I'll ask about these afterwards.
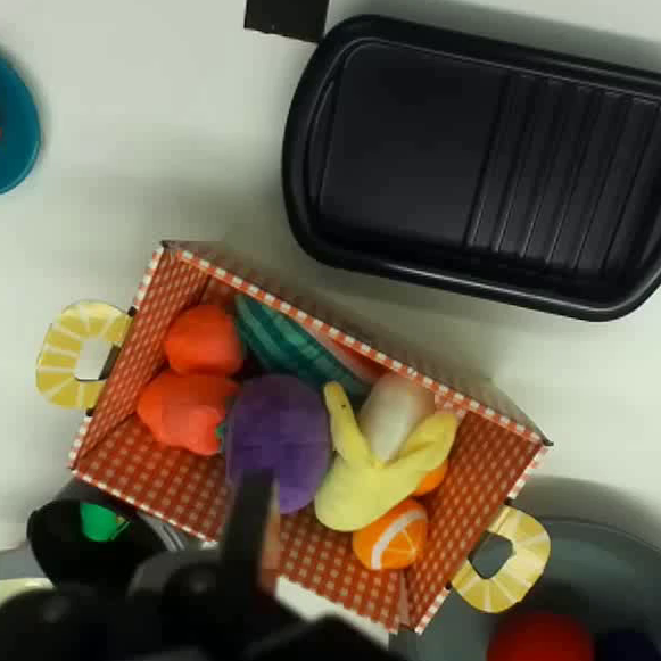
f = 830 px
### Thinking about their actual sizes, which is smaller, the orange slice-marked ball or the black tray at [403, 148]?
The orange slice-marked ball.

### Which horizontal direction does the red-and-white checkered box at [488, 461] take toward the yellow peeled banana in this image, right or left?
Left.

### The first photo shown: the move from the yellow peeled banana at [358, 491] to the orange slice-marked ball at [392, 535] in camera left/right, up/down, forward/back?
Right by 24 mm, down by 33 mm and forward by 33 mm.

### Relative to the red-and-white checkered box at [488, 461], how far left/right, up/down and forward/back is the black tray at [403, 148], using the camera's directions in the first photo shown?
Left by 58 mm, up by 205 mm and back by 14 mm.

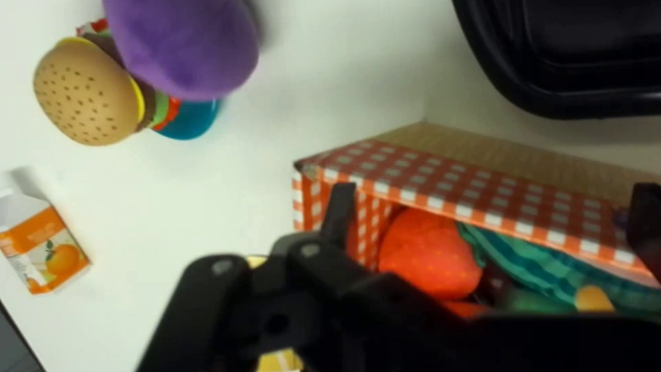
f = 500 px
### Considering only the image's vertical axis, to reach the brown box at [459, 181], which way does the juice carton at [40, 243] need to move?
Up.

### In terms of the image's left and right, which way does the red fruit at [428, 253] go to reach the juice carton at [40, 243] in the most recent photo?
Left.

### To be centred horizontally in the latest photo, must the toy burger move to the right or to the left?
Right.

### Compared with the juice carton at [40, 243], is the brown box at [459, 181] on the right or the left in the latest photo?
Right.

